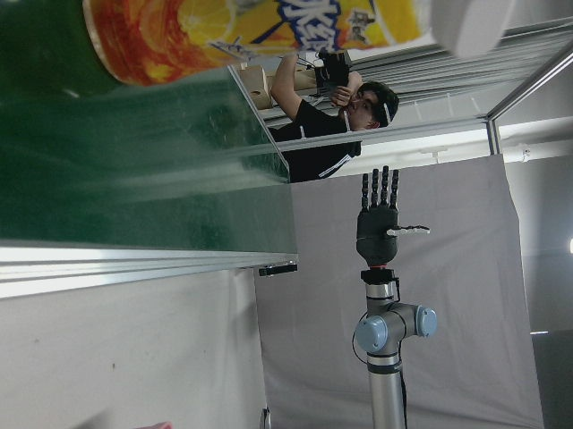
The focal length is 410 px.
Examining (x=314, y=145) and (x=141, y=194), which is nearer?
(x=141, y=194)

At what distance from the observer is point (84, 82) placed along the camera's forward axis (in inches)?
8.08

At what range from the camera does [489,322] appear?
4.561 feet

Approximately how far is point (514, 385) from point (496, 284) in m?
0.333

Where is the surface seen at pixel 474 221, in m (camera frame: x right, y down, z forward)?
(0.644, 0.025, 1.429)

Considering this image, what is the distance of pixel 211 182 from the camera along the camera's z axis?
0.415m

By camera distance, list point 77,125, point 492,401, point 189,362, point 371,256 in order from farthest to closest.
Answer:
point 492,401, point 371,256, point 189,362, point 77,125

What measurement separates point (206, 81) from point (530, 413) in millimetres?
1496

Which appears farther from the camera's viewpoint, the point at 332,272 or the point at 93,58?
the point at 332,272

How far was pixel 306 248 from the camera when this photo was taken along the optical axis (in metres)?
1.480

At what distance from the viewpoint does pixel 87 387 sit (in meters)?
0.502

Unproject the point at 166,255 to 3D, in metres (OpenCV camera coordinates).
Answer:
(-0.082, 0.028, 0.281)

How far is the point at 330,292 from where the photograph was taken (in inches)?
57.12

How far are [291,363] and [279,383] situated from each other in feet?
0.272

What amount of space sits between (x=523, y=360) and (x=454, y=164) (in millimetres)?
696

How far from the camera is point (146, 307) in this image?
2.209ft

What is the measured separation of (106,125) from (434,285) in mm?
1374

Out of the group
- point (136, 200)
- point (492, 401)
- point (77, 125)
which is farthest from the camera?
point (492, 401)

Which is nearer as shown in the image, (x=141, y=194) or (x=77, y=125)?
(x=77, y=125)

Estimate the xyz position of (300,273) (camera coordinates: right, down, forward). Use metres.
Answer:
(0.045, 0.210, 1.473)

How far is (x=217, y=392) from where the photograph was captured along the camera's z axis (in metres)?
0.955

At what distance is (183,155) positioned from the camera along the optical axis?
0.341 meters

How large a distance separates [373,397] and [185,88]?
0.871 metres
